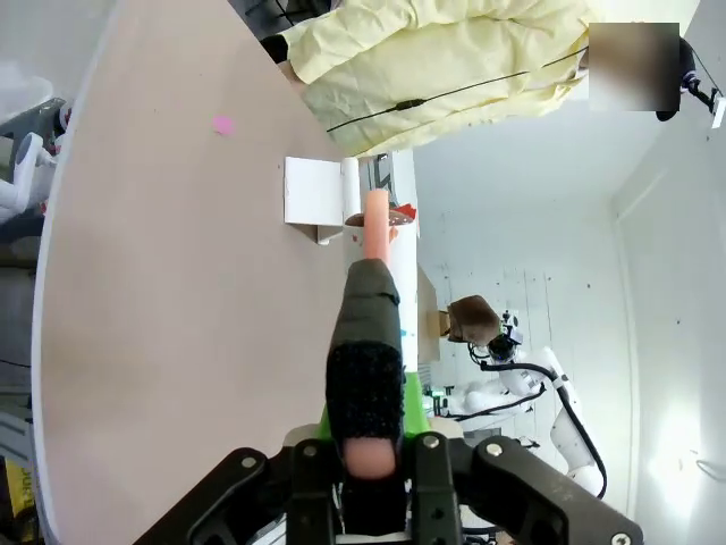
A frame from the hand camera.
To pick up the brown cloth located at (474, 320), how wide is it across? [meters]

approx. 0.129 m

